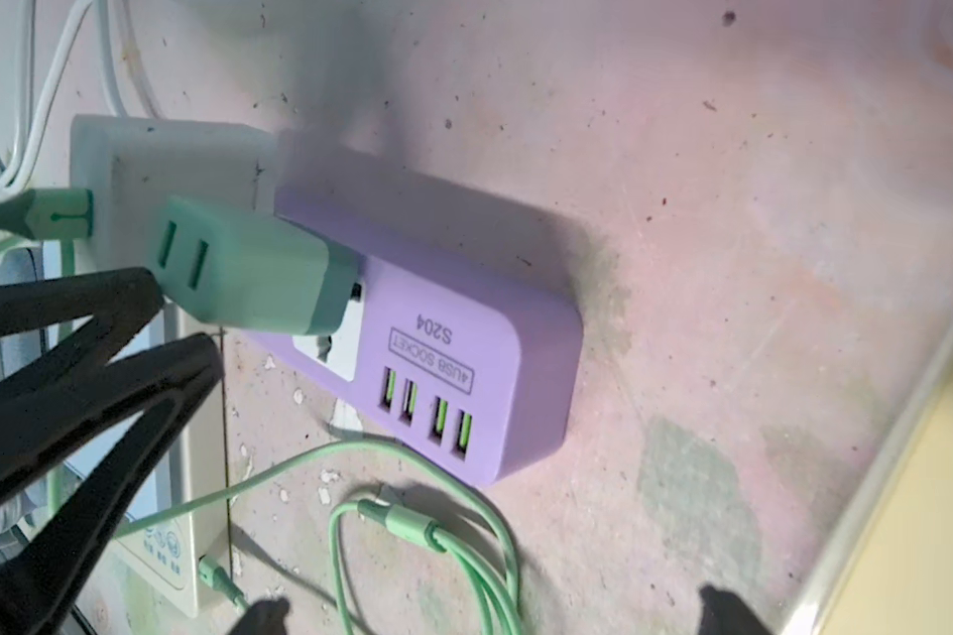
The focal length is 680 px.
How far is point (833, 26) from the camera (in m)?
0.15
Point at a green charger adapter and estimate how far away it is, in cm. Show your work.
Location: (248, 270)
Endpoints: (153, 251), (352, 291)
Size in the image = sqrt((352 - 153)^2 + (291 - 251)^2) = 203 px
Real size: about 5.8 cm
Distance = focal length * real size / size in the image = 680 * 5.8 / 203 = 19.4 cm
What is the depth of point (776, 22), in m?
0.16
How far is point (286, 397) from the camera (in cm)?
30.4
